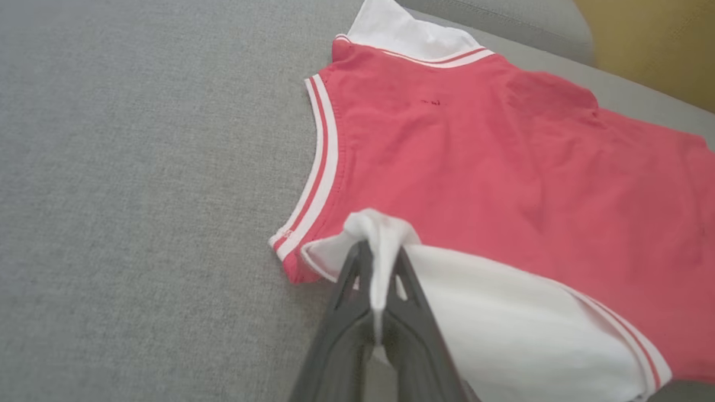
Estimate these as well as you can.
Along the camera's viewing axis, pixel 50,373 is 16.2 cm out.
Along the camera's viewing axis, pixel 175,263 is 19.7 cm out.
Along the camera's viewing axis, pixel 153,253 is 19.7 cm out.
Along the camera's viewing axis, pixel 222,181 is 22.8 cm out.
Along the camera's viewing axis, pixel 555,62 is 45.7 cm out.
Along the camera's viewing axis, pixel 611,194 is 28.9 cm out.
